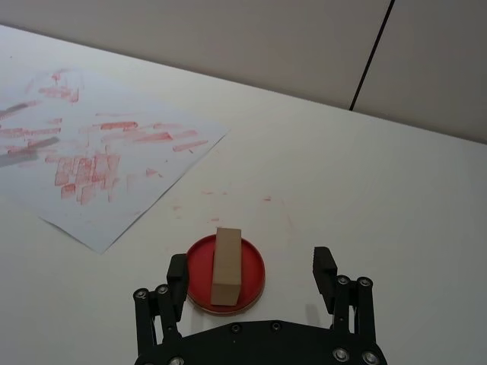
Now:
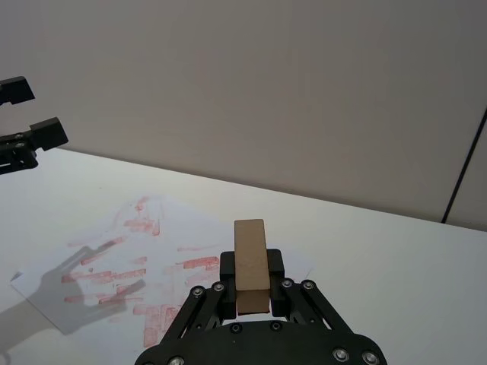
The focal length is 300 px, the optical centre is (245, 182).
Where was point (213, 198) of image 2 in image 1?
[138, 76]
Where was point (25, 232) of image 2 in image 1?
out of view
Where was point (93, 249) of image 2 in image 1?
[2, 110]
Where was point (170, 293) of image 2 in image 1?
[84, 148]
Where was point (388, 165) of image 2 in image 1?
[310, 49]
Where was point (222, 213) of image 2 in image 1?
[146, 88]
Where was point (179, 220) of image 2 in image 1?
[99, 91]
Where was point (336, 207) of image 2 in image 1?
[260, 91]
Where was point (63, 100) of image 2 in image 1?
out of view
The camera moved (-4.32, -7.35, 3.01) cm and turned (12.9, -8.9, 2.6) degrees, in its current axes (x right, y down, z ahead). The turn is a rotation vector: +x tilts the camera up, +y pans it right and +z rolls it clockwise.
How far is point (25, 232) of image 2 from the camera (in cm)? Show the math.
In image 1: out of view, so can't triangulate
Depth by eye ≈ 40.4 cm
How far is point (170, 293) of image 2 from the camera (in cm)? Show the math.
In image 1: (84, 148)
Lens distortion: small
Without the rotation = (84, 148) rotated by (-12.9, 8.9, -2.6) degrees = (140, 222)
Parallax in y = 222 - 293 = -71 px
Pixels from centre = 222 - 182 = 40 px
Depth = (focal length × move down - pixels from centre × move ahead) / parallax = (300 × (-7.35) - 40 × 3.01) / (-71) = (-2205 - 120.4) / (-71) = -2325.4 / (-71) = 32.8 cm
